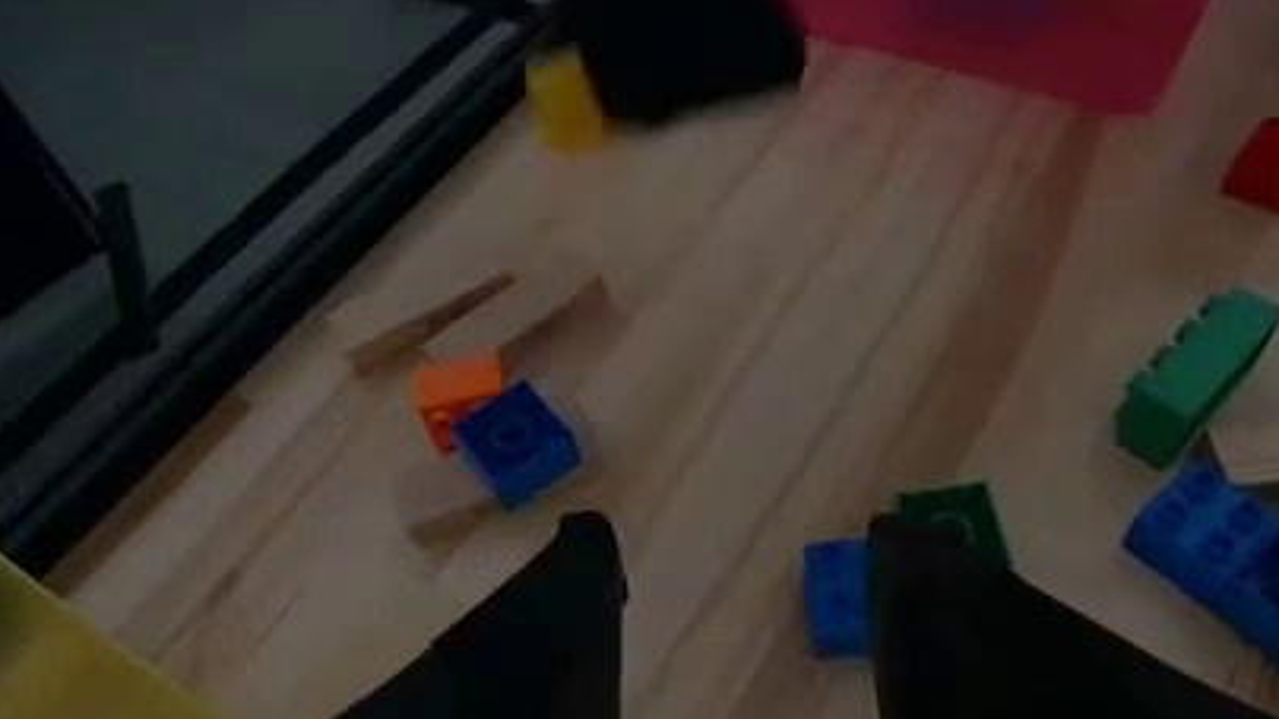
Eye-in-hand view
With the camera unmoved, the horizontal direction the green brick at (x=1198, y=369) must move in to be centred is left.
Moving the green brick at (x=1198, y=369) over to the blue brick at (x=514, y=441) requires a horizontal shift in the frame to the left.
